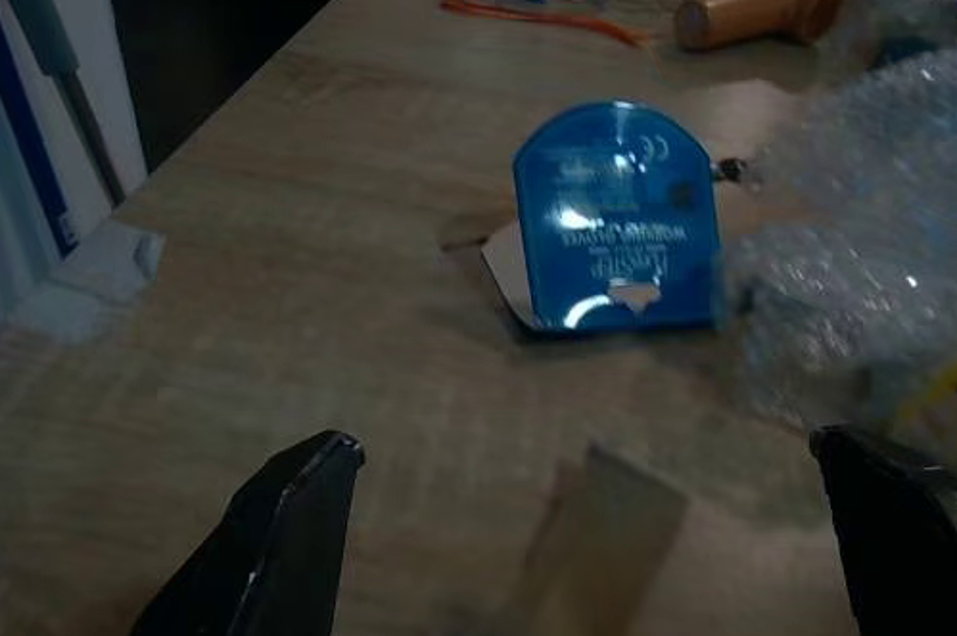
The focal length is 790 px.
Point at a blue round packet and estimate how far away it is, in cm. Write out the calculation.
Location: (616, 227)
Endpoints: (607, 102), (626, 329)
Span in pixels = √((626 − 607)² + (329 − 102)²) = 228 px
True span ≈ 7.9 cm
Depth = focal length × true span / span in pixels = 790 × 7.9 / 228 = 27.4 cm
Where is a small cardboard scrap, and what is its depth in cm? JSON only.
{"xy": [595, 531], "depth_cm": 19.9}
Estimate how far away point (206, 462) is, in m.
0.197
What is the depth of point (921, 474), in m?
0.083
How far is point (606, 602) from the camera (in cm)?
18.4
